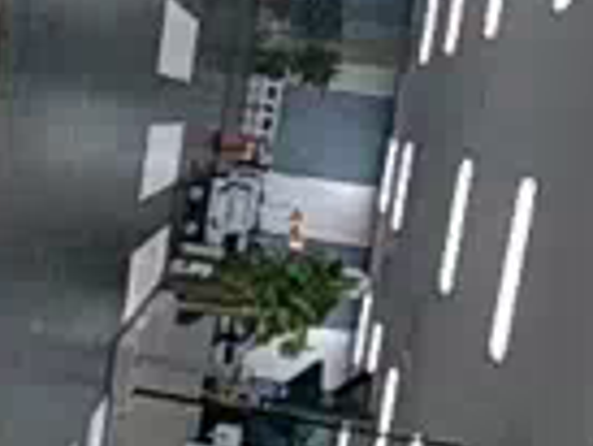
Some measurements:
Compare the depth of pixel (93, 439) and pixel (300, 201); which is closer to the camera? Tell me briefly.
Closer: pixel (93, 439)

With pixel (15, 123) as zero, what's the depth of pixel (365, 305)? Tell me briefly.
Just about 10.21 m.

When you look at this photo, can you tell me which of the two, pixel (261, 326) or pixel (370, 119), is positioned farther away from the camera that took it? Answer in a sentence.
That would be pixel (370, 119).

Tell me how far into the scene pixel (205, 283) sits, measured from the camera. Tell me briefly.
About 8.98 m.

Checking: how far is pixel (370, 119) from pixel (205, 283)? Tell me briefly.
Somewhere around 6.16 m.

